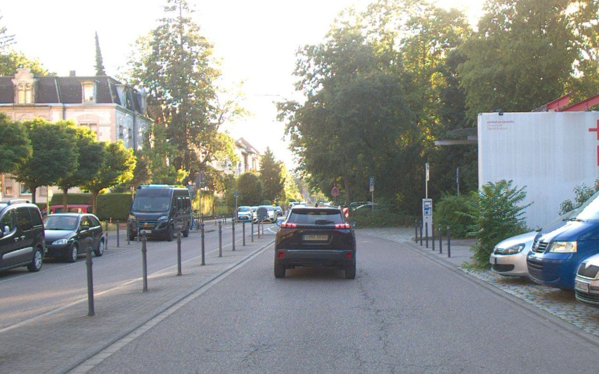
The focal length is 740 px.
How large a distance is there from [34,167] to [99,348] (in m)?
32.5

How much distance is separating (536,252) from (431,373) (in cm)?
618

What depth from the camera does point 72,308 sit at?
37.7ft

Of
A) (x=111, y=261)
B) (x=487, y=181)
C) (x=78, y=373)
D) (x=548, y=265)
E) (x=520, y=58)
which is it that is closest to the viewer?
(x=78, y=373)

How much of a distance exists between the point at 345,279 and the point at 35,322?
7.03 meters

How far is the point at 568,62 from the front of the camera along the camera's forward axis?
105 ft

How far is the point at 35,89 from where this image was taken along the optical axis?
230 feet

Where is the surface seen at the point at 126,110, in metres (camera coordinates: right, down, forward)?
(-16.62, -7.03, 72.91)

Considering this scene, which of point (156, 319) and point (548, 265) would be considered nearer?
point (156, 319)

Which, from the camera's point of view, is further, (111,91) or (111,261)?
(111,91)

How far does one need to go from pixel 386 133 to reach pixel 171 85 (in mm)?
32620

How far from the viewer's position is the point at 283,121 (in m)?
51.7

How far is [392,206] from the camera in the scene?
165 feet

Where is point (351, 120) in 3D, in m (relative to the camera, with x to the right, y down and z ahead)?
(3.36, -4.09, 47.91)

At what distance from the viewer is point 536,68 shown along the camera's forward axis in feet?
105

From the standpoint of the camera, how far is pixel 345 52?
50.7 m

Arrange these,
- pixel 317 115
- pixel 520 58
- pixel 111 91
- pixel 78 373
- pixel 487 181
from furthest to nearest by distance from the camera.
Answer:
pixel 111 91
pixel 317 115
pixel 520 58
pixel 487 181
pixel 78 373

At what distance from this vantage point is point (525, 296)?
12251 millimetres

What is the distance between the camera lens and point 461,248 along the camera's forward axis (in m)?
25.3

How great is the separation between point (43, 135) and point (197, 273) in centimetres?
2488

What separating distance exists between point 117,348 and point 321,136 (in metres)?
52.8

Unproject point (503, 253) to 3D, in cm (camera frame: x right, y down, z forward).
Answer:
(410, 128, 1458)
